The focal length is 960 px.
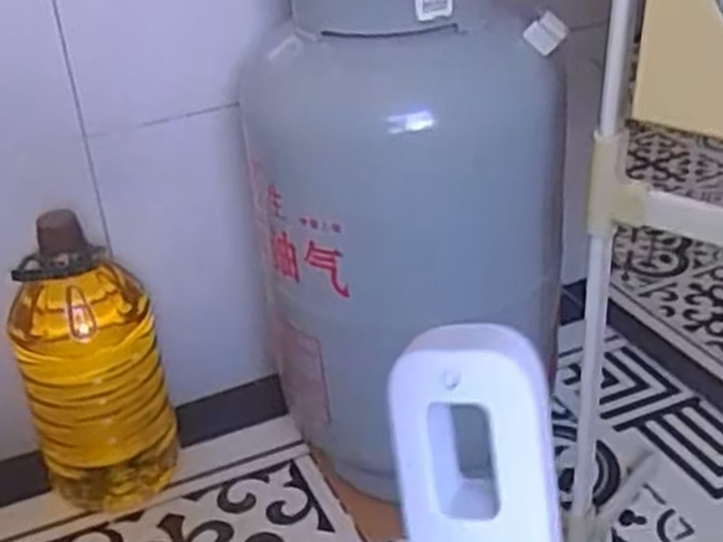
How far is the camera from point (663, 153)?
1799mm

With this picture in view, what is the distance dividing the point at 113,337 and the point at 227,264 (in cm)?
18.1

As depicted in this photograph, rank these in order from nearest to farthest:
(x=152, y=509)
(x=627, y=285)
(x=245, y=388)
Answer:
(x=152, y=509) → (x=245, y=388) → (x=627, y=285)

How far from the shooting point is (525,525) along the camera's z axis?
0.670 ft

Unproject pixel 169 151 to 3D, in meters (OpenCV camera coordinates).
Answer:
(-0.222, -0.139, 1.101)

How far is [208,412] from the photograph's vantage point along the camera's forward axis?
127.8 cm

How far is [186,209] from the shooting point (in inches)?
45.08

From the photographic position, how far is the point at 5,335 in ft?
3.59

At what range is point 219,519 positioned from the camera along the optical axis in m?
1.09

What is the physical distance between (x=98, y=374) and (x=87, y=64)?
355mm

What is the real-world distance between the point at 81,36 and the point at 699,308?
35.52 inches

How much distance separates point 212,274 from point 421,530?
1014mm

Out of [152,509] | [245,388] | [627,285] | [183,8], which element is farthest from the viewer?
[627,285]

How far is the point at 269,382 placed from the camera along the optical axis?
50.59 inches

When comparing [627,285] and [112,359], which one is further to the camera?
[627,285]

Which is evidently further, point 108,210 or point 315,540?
point 108,210

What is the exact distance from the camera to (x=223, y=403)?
1.28m

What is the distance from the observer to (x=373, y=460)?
1027 mm

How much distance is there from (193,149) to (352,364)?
34.2 cm

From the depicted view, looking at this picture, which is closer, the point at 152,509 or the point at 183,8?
the point at 183,8

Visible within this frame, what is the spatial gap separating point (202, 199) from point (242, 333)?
217 mm

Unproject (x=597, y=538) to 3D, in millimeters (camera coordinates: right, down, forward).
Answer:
(244, 277, 998)

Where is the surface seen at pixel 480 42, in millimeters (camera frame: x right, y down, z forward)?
(103, -198, 833)
